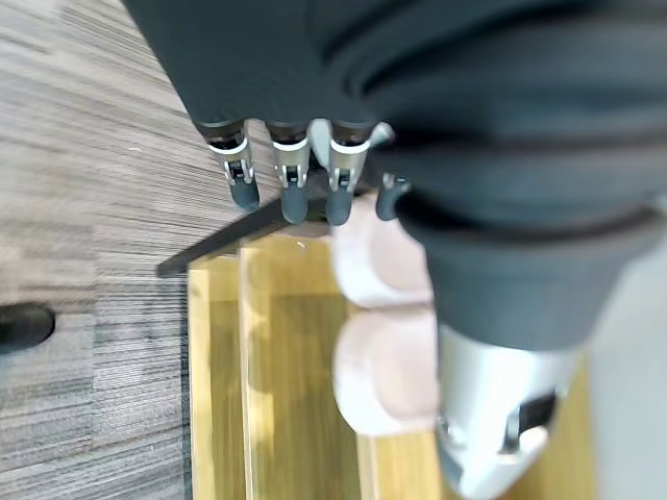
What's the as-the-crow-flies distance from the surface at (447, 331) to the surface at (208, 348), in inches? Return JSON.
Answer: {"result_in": 20.3}
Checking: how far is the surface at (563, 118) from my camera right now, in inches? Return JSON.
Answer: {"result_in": 1.5}
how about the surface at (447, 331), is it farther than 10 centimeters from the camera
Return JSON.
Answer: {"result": false}
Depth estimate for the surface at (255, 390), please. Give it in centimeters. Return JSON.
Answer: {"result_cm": 36.7}
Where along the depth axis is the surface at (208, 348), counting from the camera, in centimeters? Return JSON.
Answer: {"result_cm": 51.2}
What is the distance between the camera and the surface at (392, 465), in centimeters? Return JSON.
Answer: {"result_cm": 25.4}
